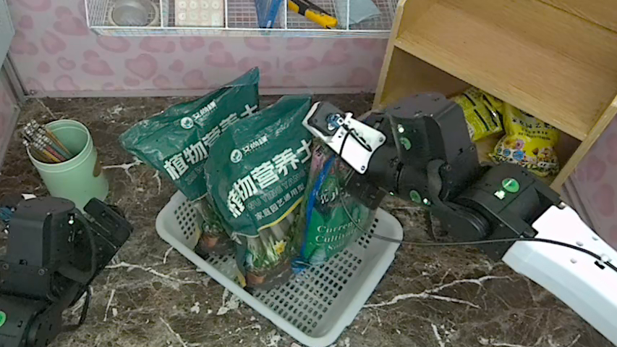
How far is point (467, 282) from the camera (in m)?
0.940
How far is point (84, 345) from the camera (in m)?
0.878
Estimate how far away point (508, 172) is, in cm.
51.7
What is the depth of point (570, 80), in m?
0.804
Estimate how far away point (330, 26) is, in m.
0.974
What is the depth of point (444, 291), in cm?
93.1
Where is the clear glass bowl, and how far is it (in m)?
(123, 13), 0.984 m
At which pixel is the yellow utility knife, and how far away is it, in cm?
(312, 11), 98.6 cm
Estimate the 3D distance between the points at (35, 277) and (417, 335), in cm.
62.6
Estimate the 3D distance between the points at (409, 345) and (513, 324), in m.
0.178
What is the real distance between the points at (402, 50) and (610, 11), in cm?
32.7
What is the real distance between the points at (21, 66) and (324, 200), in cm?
80.9
